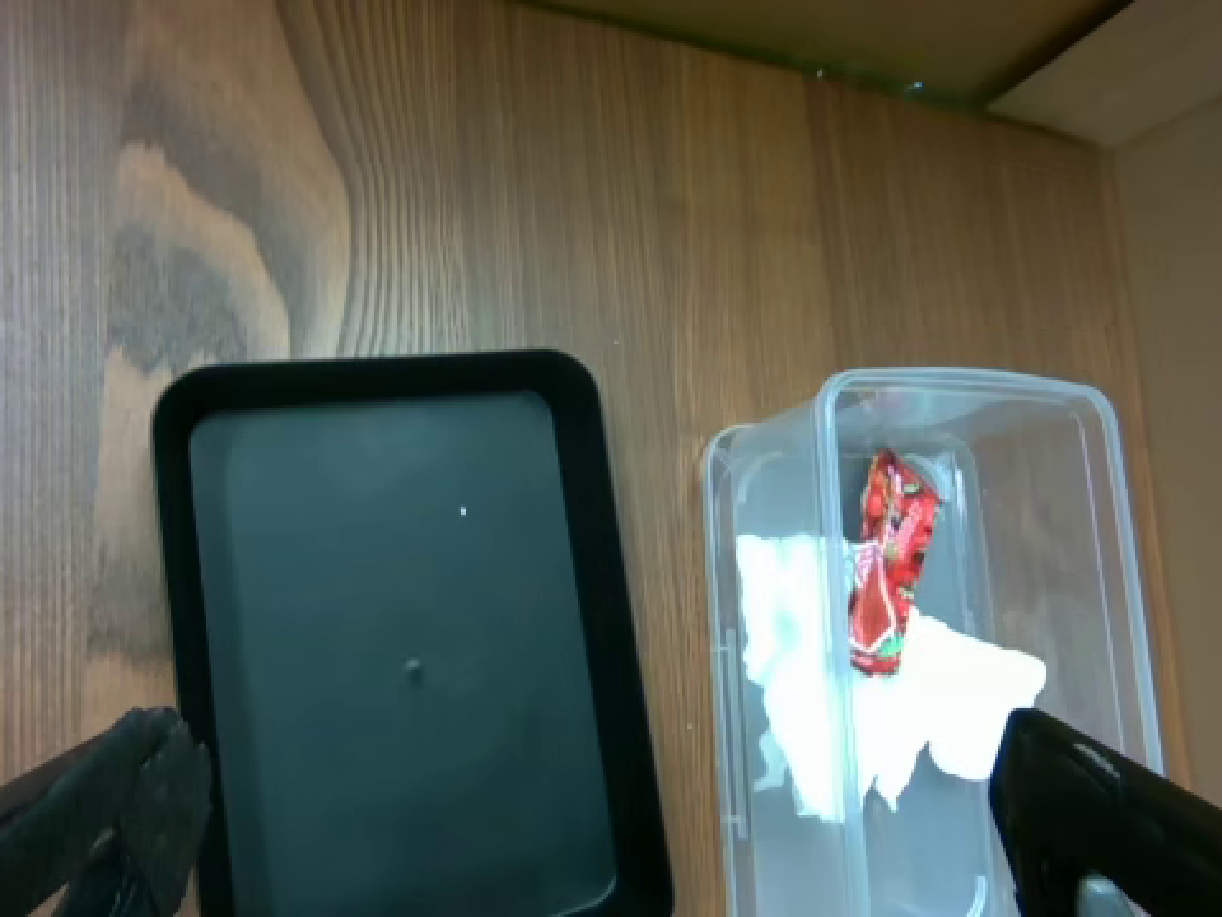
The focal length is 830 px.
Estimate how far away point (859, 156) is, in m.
0.52
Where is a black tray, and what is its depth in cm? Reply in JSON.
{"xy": [408, 650], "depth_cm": 37.3}
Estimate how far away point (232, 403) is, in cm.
36.2
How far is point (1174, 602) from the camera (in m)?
0.56
